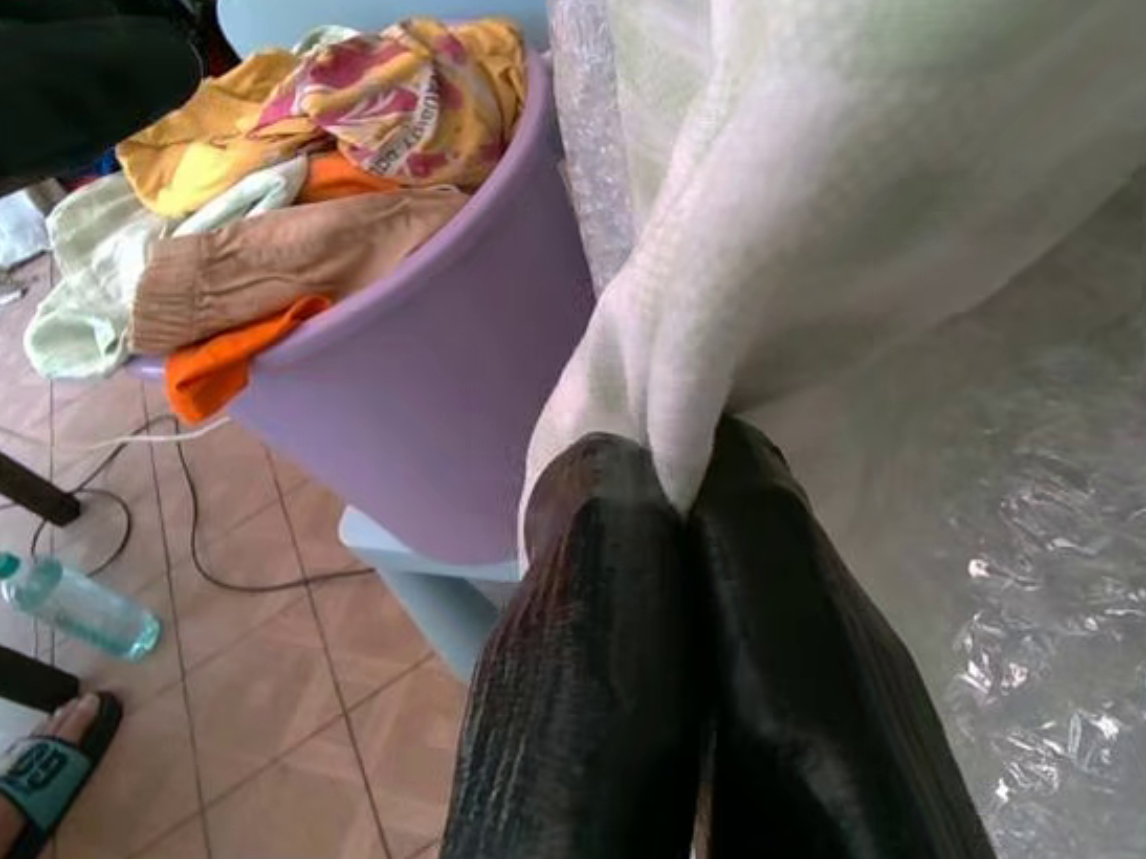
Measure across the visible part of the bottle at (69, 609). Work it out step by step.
Real size ≈ 7.3 cm
Endpoints: (60, 629), (87, 575)
Size in the image = √((87 - 60)² + (629 - 575)²) = 60 px
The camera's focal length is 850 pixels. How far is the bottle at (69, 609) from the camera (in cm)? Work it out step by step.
Distance = focal length × real size / size in the image = 850 × 7.3 / 60 = 103.4 cm
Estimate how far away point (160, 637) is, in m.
1.154
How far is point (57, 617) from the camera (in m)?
1.068
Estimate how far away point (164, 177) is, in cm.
56.8
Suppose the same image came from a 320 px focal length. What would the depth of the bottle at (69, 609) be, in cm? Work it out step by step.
Distance = focal length × real size / size in the image = 320 × 7.3 / 60 = 38.9 cm
